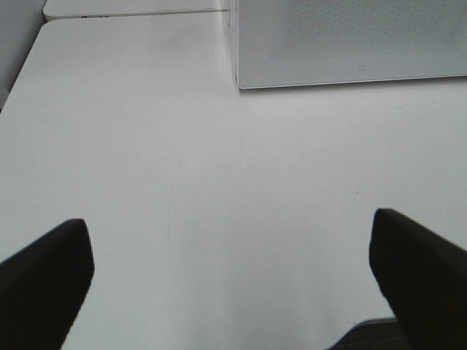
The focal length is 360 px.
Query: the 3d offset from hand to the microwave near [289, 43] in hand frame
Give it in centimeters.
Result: 7.7 centimetres right, then 4.7 centimetres up, then 37.2 centimetres forward
